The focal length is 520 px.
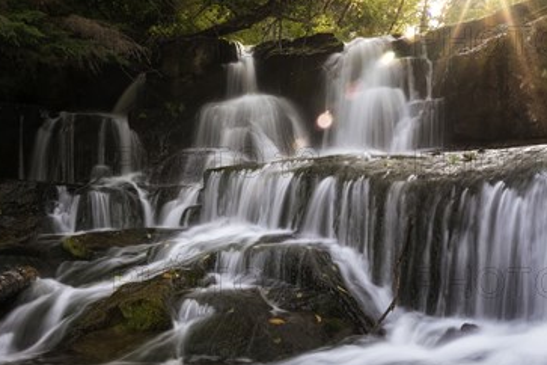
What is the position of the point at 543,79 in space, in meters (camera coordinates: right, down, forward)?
(5.11, -1.95, 10.06)

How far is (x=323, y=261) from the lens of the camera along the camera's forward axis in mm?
6424

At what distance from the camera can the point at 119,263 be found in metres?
7.65

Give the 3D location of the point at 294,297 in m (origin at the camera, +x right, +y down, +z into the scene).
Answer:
(0.24, 1.30, 5.81)

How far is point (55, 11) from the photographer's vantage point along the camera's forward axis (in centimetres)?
1276

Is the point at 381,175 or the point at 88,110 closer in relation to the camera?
the point at 381,175

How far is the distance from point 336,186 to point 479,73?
5078mm

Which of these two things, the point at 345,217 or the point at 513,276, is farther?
the point at 345,217

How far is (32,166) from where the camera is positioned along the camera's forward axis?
13.2 m

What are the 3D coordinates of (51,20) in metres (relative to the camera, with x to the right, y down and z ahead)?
(-5.14, -3.74, 12.05)

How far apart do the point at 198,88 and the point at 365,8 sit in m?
13.1

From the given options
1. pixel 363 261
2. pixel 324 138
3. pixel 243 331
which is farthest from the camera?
pixel 324 138

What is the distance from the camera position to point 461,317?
19.0ft

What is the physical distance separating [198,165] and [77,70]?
4793mm

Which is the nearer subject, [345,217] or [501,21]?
[345,217]

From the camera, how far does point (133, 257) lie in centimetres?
798

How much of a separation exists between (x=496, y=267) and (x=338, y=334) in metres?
1.98

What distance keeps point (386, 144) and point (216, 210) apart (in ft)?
16.1

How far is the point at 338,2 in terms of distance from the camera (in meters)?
23.2

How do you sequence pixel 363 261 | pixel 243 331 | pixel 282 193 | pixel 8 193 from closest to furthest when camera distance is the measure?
pixel 243 331, pixel 363 261, pixel 282 193, pixel 8 193

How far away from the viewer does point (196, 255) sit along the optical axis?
7231 mm

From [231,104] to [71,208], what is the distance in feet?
18.8

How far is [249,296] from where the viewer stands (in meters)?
5.74
